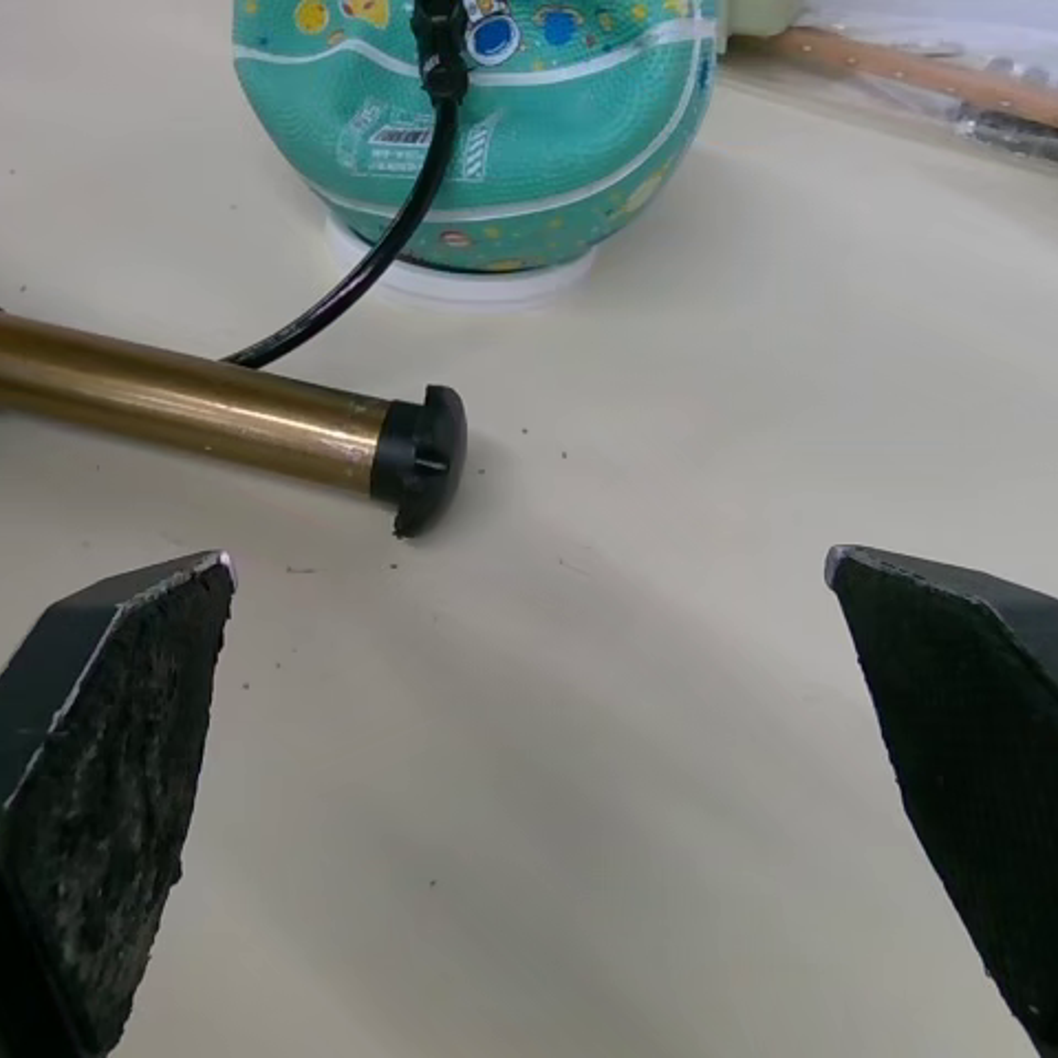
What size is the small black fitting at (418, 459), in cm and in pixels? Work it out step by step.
Real size ≈ 4.4 cm
Edge pixels: (406, 535), (431, 385)
Apparent size = √((431 − 406)² + (535 − 385)²) = 152 px
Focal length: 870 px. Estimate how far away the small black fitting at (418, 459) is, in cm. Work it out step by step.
Distance = focal length × real size ÷ apparent size = 870 × 4.4 ÷ 152 = 25.2 cm
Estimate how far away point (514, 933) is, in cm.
18.0
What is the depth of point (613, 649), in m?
0.231
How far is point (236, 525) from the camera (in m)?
0.258
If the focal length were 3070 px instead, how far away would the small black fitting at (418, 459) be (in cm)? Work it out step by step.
Distance = focal length × real size ÷ apparent size = 3070 × 4.4 ÷ 152 = 88.9 cm
